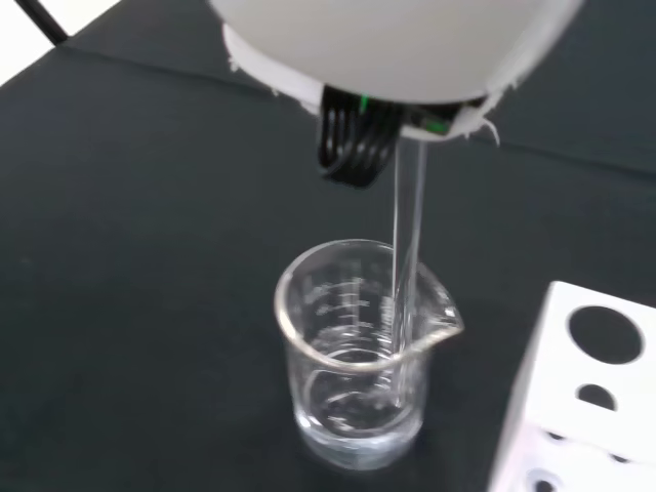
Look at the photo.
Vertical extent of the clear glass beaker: 9.6 cm.
